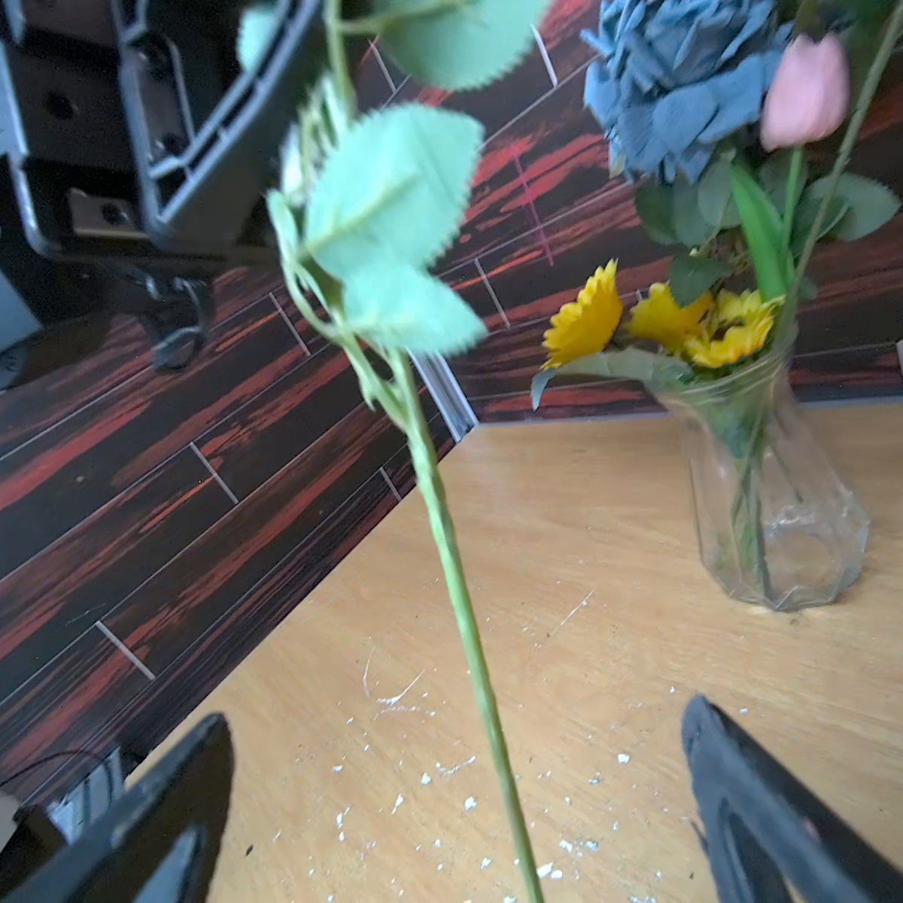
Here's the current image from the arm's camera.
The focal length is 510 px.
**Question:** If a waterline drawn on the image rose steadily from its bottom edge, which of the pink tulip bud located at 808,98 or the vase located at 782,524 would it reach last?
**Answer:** the pink tulip bud

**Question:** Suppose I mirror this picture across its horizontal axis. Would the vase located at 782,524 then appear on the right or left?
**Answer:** right

